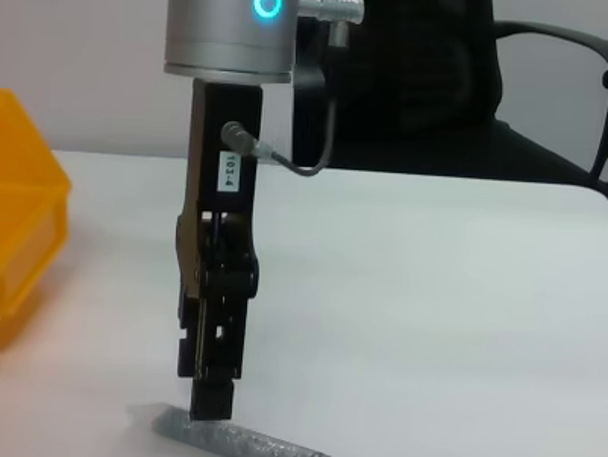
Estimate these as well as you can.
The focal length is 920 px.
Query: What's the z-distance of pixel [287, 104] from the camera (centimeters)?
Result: Roughly 85.0 centimetres from the viewpoint.
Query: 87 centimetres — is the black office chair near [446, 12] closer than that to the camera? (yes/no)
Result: no
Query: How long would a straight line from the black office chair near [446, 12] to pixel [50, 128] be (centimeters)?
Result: 114.7 centimetres or so.
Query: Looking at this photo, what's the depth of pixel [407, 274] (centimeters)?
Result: 62.2 centimetres.
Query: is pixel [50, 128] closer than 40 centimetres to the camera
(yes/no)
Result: no
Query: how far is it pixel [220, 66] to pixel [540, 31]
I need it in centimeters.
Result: My estimate is 157.6 centimetres.
